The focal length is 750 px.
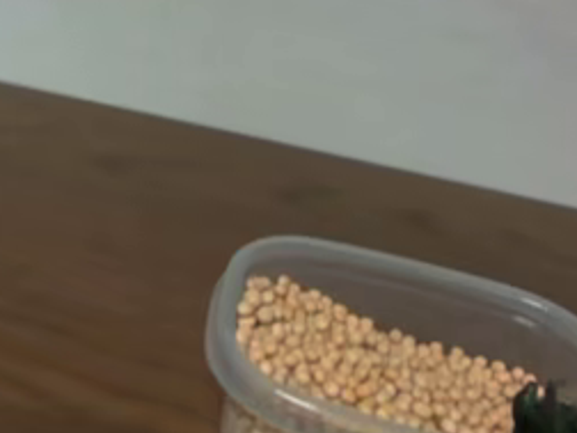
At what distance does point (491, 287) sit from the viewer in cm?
35.5

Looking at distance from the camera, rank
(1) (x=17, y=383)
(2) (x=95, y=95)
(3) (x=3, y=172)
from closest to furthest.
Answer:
(1) (x=17, y=383) → (3) (x=3, y=172) → (2) (x=95, y=95)

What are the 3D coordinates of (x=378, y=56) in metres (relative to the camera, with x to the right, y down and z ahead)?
(0.063, -0.119, 0.578)

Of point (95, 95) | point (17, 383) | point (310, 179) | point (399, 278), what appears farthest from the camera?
point (95, 95)

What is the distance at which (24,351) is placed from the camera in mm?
341

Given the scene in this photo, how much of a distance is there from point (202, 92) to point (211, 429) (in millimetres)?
334

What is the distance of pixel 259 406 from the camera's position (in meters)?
0.261

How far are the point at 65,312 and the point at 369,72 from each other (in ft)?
1.034

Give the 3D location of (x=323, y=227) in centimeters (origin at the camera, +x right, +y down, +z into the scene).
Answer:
(2.1, 0.7, 51.0)

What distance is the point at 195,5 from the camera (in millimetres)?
567

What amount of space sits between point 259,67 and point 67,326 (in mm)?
295

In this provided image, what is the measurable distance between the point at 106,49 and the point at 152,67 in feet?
0.132

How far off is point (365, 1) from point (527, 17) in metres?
0.109

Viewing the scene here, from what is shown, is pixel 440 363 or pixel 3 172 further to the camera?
pixel 3 172

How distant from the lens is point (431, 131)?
0.605 meters

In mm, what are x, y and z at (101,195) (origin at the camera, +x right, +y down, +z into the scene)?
(-124, -14, 483)

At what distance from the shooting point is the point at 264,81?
0.593 m

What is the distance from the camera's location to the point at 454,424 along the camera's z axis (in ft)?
0.983

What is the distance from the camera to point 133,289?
15.94 inches

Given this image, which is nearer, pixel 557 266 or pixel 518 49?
pixel 557 266

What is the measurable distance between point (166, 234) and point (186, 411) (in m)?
0.148

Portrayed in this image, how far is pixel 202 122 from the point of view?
2.013 feet

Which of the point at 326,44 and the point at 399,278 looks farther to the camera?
the point at 326,44
